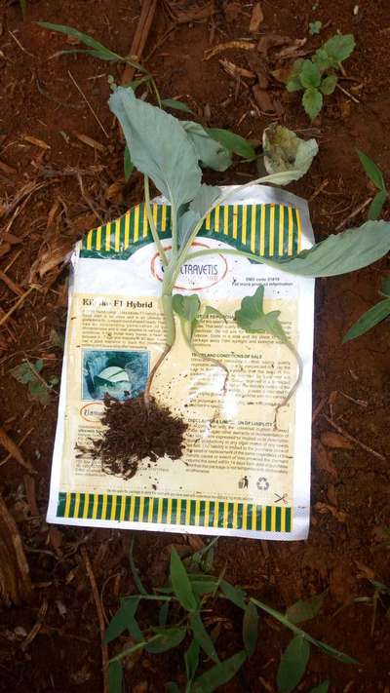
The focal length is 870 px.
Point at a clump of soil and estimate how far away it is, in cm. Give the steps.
Pixel: (137, 435)
Opposite edges: (93, 449), (183, 421)
Size in pixels = sqrt((183 - 93)**2 + (449 - 421)**2) = 94 px
Real size ~ 5.2 cm
Depth = focal length * real size / size in pixels = 870 * 5.2 / 94 = 48.1 cm
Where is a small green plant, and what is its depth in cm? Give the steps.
Pixel: (320, 72)
Opposite edges: (302, 104), (345, 34)
Size in pixels = sqrt((345 - 302)**2 + (104 - 34)**2) = 82 px
Real size ~ 4.5 cm
Depth = focal length * real size / size in pixels = 870 * 4.5 / 82 = 47.7 cm
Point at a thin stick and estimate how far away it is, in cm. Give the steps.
Pixel: (88, 104)
Opposite edges: (68, 70), (108, 137)
Size in pixels = sqrt((108 - 68)**2 + (137 - 70)**2) = 78 px
Real size ~ 4.5 cm
Depth = focal length * real size / size in pixels = 870 * 4.5 / 78 = 50.2 cm
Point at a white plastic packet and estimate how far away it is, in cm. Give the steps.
Pixel: (219, 425)
Opposite edges: (178, 530), (237, 191)
Size in pixels = sqrt((237 - 178)**2 + (530 - 191)**2) = 344 px
Real size ~ 18.9 cm
Depth = focal length * real size / size in pixels = 870 * 18.9 / 344 = 47.8 cm
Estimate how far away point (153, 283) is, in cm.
48.2
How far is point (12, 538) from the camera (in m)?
0.48
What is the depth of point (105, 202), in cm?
48.8
